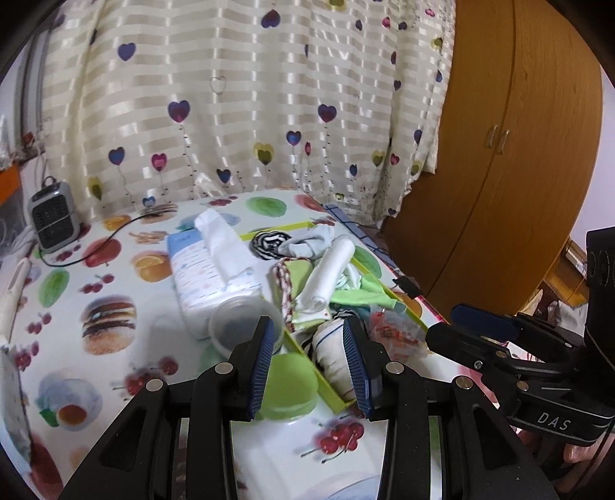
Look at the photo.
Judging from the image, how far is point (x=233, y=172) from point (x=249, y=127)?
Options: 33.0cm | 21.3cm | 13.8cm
13.8cm

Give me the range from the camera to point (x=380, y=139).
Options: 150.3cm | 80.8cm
80.8cm

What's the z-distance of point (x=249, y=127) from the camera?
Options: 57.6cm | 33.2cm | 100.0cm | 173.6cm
57.6cm

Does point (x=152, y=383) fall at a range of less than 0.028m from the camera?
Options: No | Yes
No

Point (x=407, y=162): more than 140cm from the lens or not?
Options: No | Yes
No

